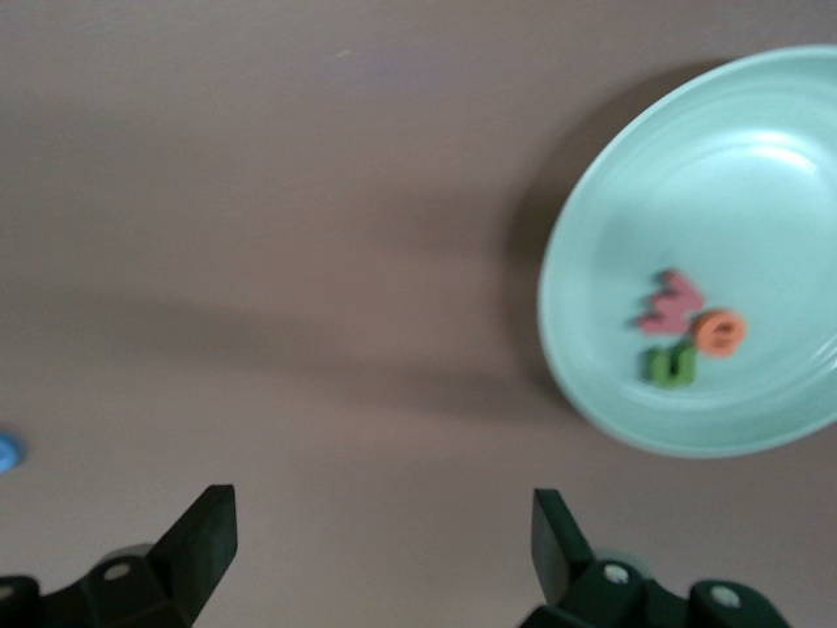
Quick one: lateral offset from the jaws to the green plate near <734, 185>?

right 161 millimeters

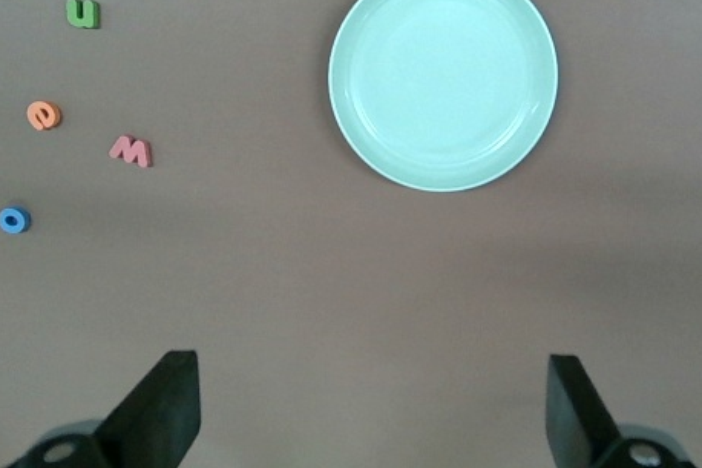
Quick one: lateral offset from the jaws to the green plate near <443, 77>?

right 38 millimeters

